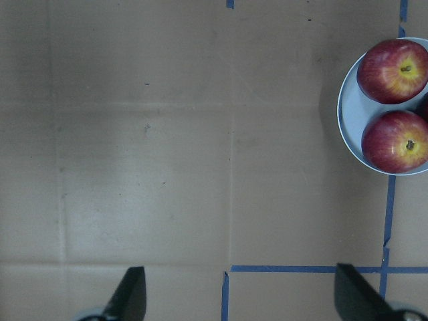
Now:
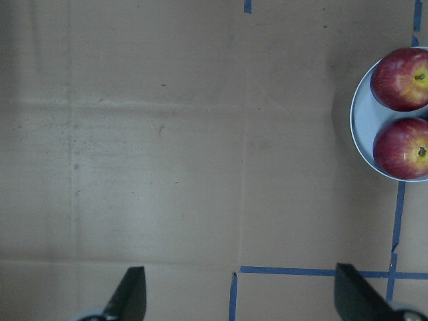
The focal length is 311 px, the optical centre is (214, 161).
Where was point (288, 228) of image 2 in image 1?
[278, 225]
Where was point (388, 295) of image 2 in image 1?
[382, 290]
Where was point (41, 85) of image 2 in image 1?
[22, 88]
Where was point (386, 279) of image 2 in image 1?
[378, 274]
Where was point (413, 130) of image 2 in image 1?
[400, 123]
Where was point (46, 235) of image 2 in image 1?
[34, 239]
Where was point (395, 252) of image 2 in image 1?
[387, 247]
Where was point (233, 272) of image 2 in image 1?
[224, 271]
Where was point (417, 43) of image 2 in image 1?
[404, 34]
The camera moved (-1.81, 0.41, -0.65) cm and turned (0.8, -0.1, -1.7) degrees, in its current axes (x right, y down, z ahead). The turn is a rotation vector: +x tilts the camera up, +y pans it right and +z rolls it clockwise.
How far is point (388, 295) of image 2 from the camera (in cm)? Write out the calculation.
Same point in image 1: (382, 290)
Lens distortion: small
Without the rotation = (382, 290) rotated by (-0.8, 0.1, 1.7) degrees = (380, 300)
Parallax in x = 380 - 388 = -8 px, too small to triangulate
Depth ~ 47.2 cm
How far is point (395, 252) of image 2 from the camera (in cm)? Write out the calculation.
Same point in image 1: (387, 247)
Lens distortion: small
Without the rotation = (387, 247) rotated by (-0.8, 0.1, 1.7) degrees = (386, 257)
Parallax in x = 386 - 395 = -9 px, too small to triangulate
Depth ~ 46.4 cm
